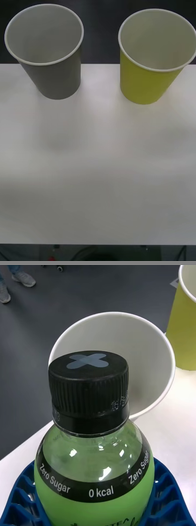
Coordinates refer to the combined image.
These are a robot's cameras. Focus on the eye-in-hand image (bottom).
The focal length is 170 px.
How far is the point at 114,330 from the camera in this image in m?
0.356

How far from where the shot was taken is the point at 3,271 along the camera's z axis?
1.911m

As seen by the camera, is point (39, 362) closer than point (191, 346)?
No

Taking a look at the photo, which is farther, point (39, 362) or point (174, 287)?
point (174, 287)

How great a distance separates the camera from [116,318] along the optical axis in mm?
329

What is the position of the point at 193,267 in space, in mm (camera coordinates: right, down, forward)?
(209, -281, 382)

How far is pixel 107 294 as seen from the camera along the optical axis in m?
1.646

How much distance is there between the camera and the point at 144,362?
0.384 m

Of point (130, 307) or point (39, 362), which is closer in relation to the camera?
point (39, 362)

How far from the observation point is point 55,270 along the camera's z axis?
1836 millimetres

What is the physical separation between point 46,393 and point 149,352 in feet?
3.543

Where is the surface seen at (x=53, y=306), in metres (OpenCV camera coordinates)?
(-0.425, -0.852, 1.645)

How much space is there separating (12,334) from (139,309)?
116.7 cm

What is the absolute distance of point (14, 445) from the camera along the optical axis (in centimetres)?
117.3

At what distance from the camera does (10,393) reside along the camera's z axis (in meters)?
1.327

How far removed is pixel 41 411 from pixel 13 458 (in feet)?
2.674

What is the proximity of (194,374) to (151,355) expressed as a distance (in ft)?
0.788
